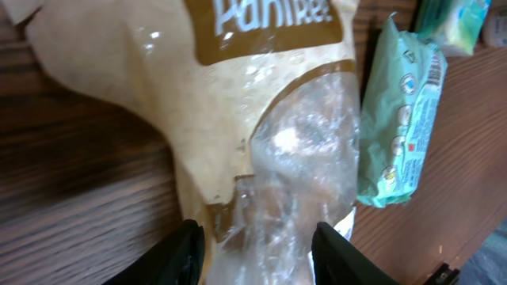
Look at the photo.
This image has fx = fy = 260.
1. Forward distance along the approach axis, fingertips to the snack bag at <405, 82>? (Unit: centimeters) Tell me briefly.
Something like 8.8 centimeters.
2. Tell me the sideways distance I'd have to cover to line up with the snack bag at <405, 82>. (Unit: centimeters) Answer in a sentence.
My estimate is 9.5 centimeters right.
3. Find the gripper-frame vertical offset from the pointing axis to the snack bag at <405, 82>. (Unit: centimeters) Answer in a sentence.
Nudge it 3.6 centimeters up.
